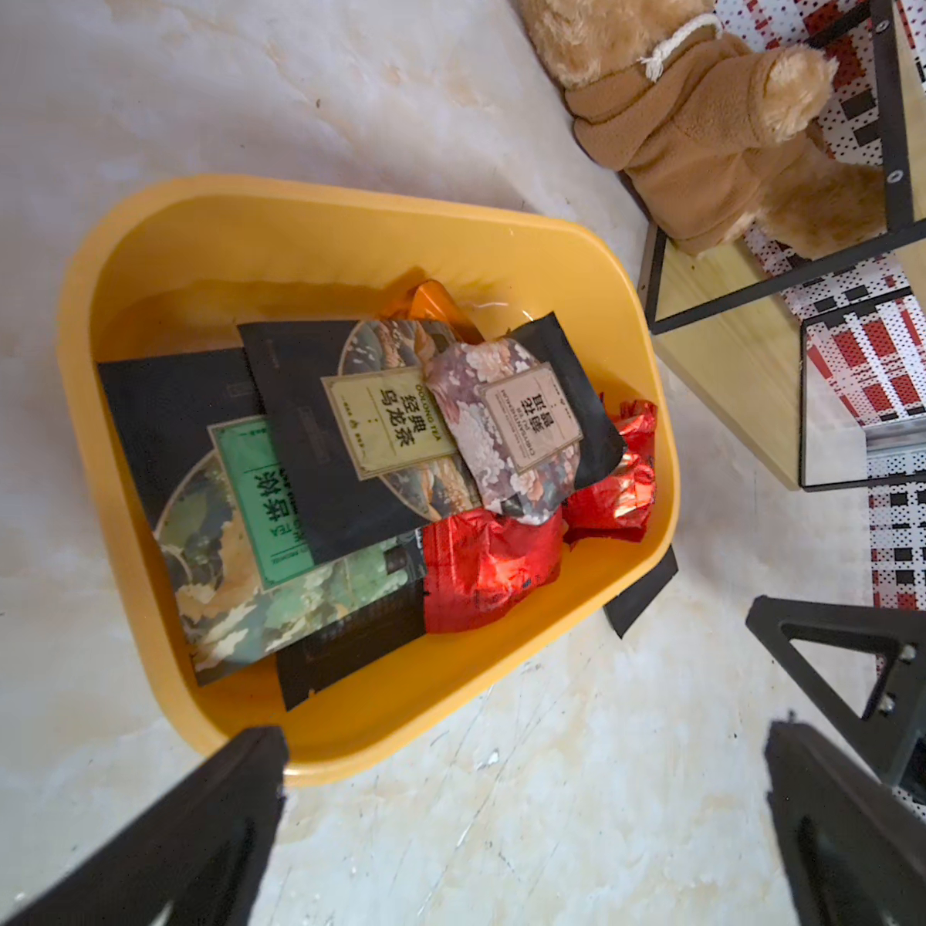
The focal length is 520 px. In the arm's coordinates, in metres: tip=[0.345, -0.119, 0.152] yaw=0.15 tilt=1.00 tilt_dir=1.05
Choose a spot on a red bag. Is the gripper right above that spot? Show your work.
Red bag: at (487, 554)
Spot straight below the gripper: (284, 681)
Offset right in the picture ≈ 0.065 m
Offset up in the picture ≈ 0.042 m
Picture right, in the arm's axes = (cos(yaw), sin(yaw)) = (cos(0.15), sin(0.15)) = (0.989, 0.149)
Picture up, in the arm's axes = (-sin(yaw), cos(yaw)) = (-0.149, 0.989)
Move = offset right × picture right + offset up × picture up = 0.065 × (0.989, 0.149) + 0.042 × (-0.149, 0.989) = (0.058, 0.051) m
New position = tip + move = (0.345, -0.119) + (0.058, 0.051) = (0.403, -0.068) m
Length of the move = √(0.058² + 0.051²) = 0.077 m
Lined up (within 0.02 m)? 0.077 ≥ 0.02, so no
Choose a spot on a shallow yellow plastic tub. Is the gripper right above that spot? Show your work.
Shallow yellow plastic tub: at (214, 252)
Spot straight below the gripper: (284, 681)
Offset right in the picture ≈ -0.041 m
Offset up in the picture ≈ 0.130 m
Picture right, in the arm's axes = (cos(yaw), sin(yaw)) = (cos(0.15), sin(0.15)) = (0.989, 0.149)
Picture up, in the arm's axes = (-sin(yaw), cos(yaw)) = (-0.149, 0.989)
Move = offset right × picture right + offset up × picture up = -0.041 × (0.989, 0.149) + 0.130 × (-0.149, 0.989) = (-0.060, 0.122) m
New position = tip + move = (0.345, -0.119) + (-0.060, 0.122) = (0.285, 0.003) m
Length of the move = √((-0.060)² + 0.122²) = 0.136 m
Lined up (within 0.02 m)? 0.136 ≥ 0.02, so no
